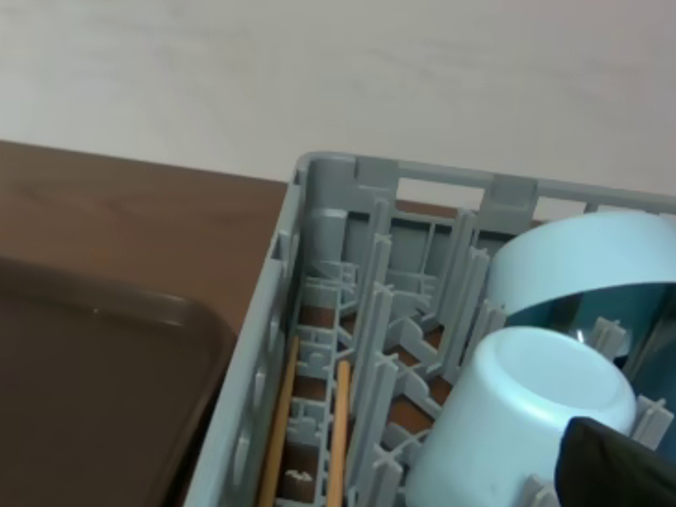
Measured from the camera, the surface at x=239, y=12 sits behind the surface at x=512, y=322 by 22.9 cm.
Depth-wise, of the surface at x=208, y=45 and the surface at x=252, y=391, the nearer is the surface at x=252, y=391.
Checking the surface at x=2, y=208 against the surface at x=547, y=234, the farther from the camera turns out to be the surface at x=2, y=208.
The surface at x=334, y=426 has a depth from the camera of 31.4 cm.
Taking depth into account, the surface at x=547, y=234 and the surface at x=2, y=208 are 43.9 cm apart.
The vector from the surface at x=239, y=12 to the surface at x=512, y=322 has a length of 39.3 cm.
